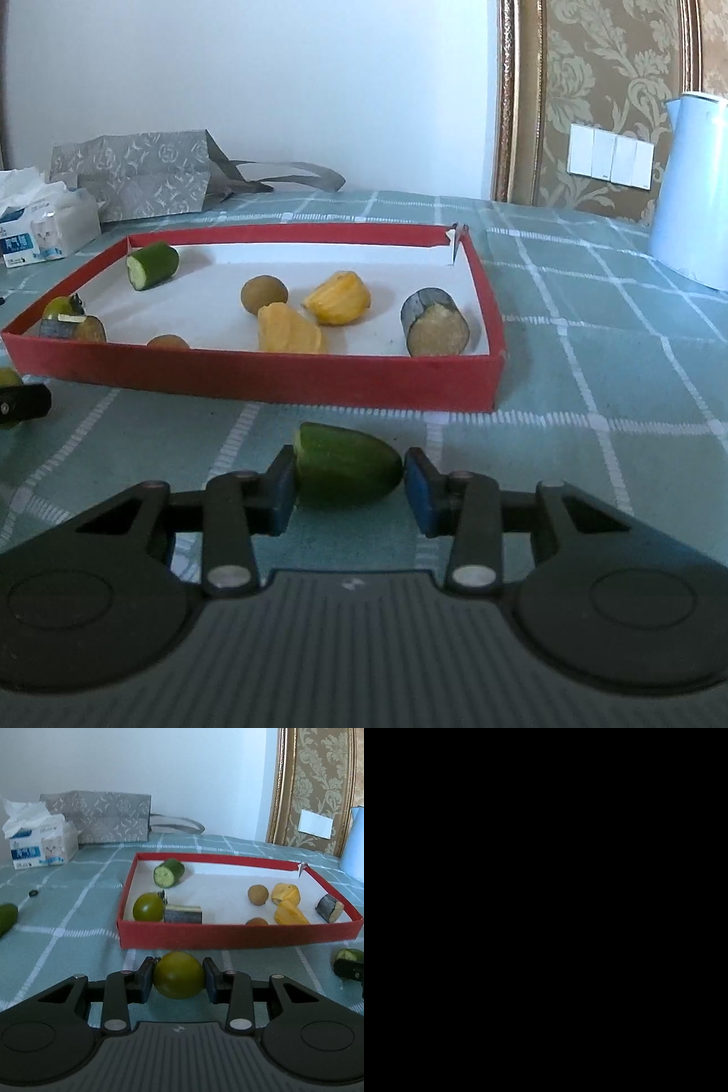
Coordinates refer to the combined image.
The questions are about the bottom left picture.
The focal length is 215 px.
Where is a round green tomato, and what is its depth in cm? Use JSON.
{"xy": [178, 974], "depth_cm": 12.6}
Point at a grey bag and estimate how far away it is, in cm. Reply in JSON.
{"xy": [100, 817], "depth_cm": 44.7}
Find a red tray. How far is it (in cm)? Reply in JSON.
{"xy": [238, 935], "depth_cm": 19.4}
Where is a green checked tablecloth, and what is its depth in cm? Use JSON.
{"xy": [66, 949], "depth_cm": 18.8}
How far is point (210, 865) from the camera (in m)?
0.351
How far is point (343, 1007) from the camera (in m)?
0.056
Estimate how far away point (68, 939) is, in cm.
20.0
